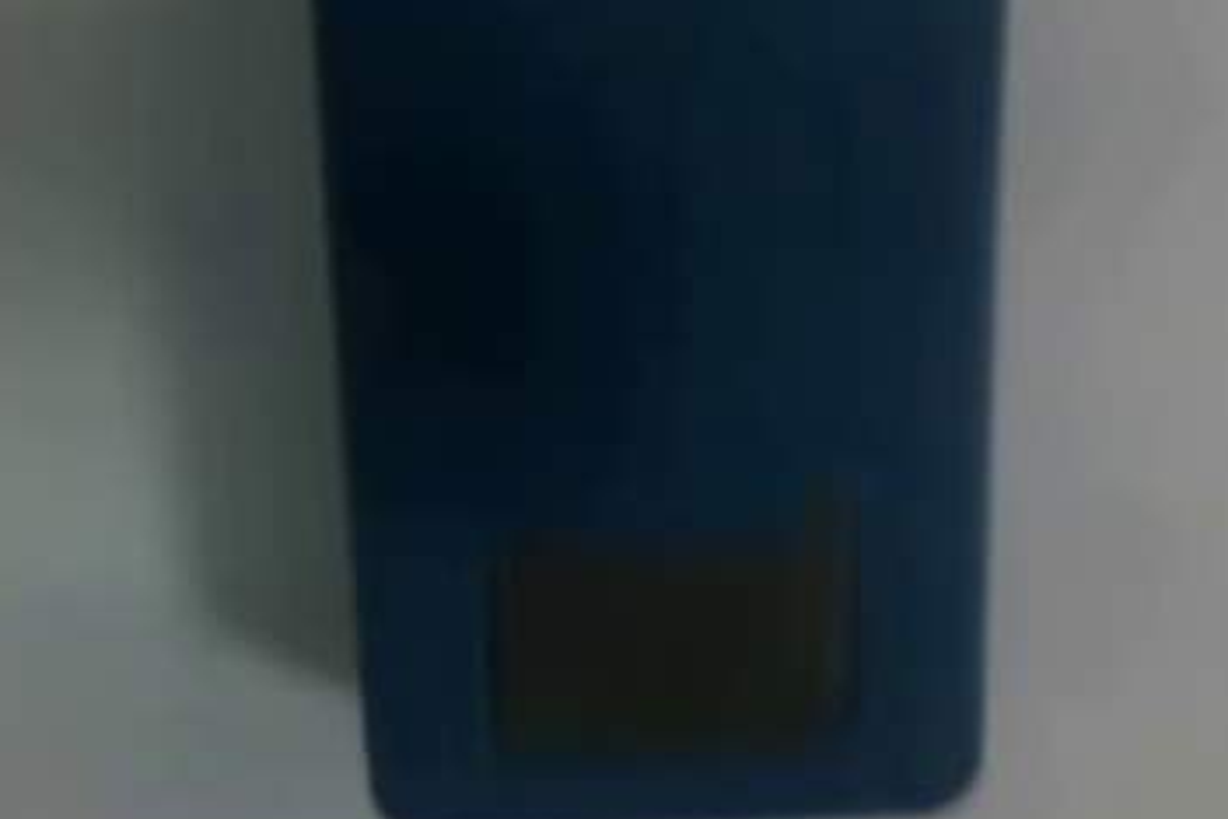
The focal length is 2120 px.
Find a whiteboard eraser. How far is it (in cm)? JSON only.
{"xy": [659, 225], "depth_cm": 15.9}
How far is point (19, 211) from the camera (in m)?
0.181
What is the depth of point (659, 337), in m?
0.162
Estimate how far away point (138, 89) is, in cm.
17.7
